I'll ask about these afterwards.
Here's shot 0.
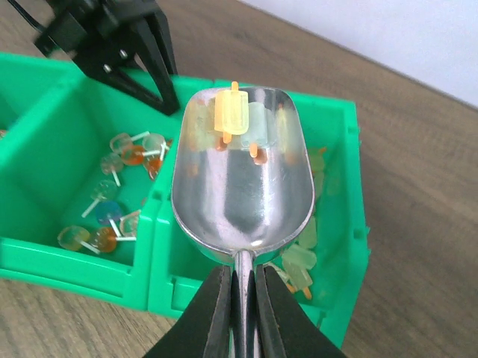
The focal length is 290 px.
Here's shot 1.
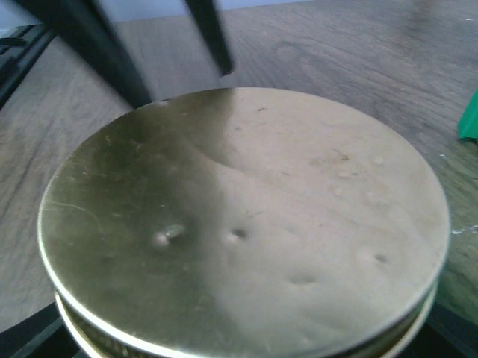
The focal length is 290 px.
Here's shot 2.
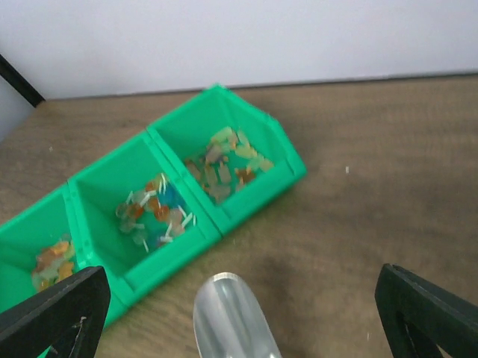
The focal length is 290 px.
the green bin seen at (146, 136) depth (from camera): 0.383 metres
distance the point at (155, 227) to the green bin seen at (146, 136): 0.121 metres
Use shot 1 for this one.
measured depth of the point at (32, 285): 0.118 metres
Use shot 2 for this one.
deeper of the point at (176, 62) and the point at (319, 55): the point at (176, 62)
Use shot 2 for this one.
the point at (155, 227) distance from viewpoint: 0.376 metres
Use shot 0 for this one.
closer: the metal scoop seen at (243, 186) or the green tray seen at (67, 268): the metal scoop
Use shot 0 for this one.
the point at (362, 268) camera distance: 0.161 metres
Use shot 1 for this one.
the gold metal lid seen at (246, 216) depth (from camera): 0.056 metres
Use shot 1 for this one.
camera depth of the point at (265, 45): 0.334 metres
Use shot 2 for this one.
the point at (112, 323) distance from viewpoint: 0.321 metres
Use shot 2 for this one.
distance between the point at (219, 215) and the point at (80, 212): 0.159 metres
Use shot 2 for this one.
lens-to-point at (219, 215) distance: 0.304 metres
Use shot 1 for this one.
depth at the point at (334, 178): 0.063 metres
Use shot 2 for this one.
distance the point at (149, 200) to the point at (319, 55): 0.342 metres
